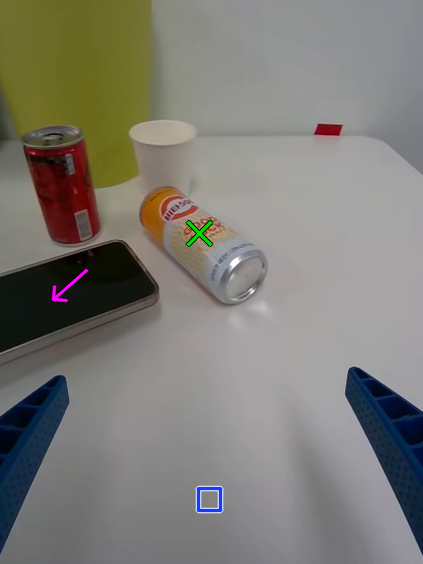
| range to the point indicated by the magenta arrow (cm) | 27.4 |
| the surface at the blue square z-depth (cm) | 21.2 |
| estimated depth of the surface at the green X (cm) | 31.6 |
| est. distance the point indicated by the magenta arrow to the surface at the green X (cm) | 12.4 |
